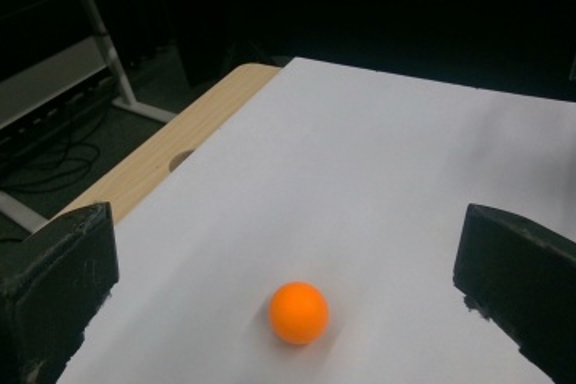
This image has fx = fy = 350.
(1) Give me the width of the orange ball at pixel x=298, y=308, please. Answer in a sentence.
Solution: A grasp on the orange ball at pixel x=298, y=308 requires a jaw opening of about 39 mm.
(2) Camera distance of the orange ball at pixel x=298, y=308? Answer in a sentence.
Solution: From the lens, the orange ball at pixel x=298, y=308 is about 222 mm away.
